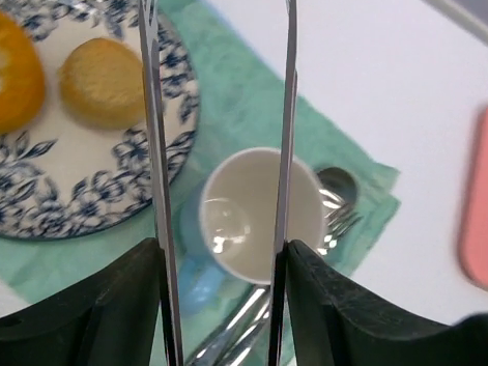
Q1. Suppose I mirror this picture across its vertical axis. Would the round golden bread roll seen at (x=103, y=94) then appear on the left or right?
A1. Right.

Q2. Sweeping your eyes across from the left edge, would the round golden bread roll seen at (x=103, y=94) be seen before or after the midpoint?
A2. Before.

